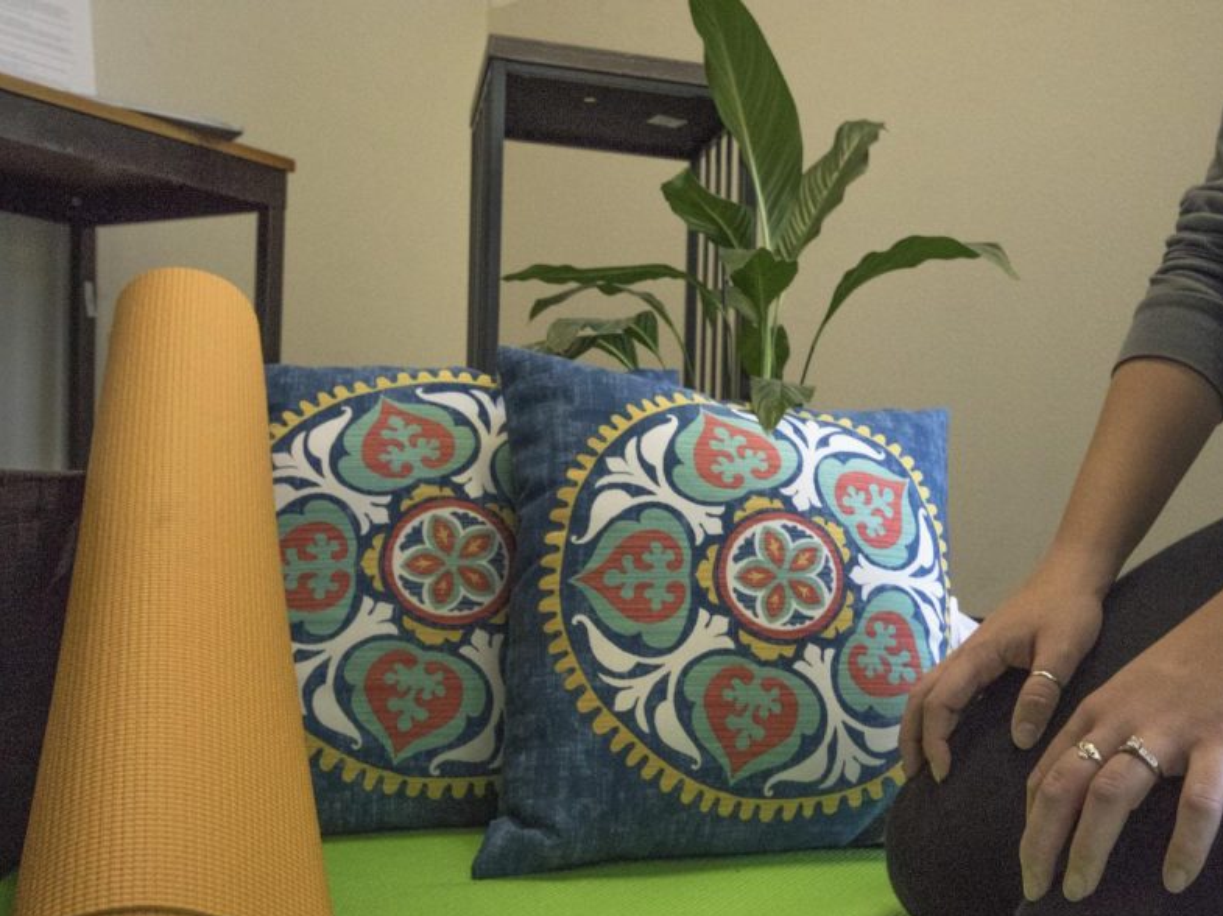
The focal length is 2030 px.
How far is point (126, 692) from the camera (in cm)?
153.2
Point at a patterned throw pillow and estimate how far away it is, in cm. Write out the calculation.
Position in the image: (708, 622)
Edge pixels: (623, 856), (792, 416)
Size in the image = √((792 − 623)² + (856 − 416)²) = 471 px
Physical size ≈ 44.0 cm
Depth = focal length × physical size / size in the image = 2030 × 44.0 / 471 = 189.6 cm
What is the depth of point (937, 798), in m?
1.706
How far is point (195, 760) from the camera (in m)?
1.516
